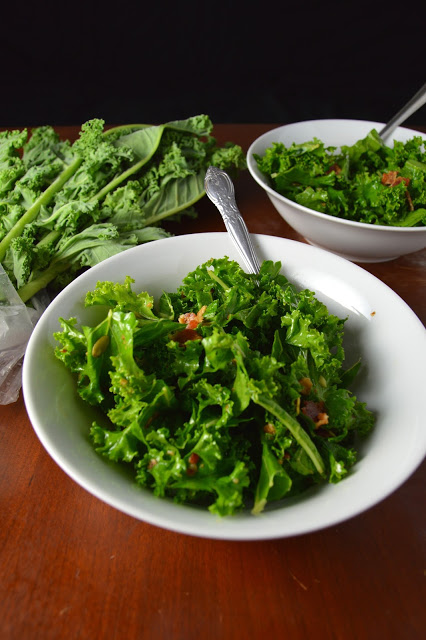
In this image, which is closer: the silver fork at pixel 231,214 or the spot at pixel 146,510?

the spot at pixel 146,510

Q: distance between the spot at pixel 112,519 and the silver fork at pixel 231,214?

17.7 cm

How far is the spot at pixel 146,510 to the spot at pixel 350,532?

9.7 cm

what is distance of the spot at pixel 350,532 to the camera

33.1 cm

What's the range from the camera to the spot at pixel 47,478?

34.9 cm

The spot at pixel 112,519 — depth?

33.2 cm

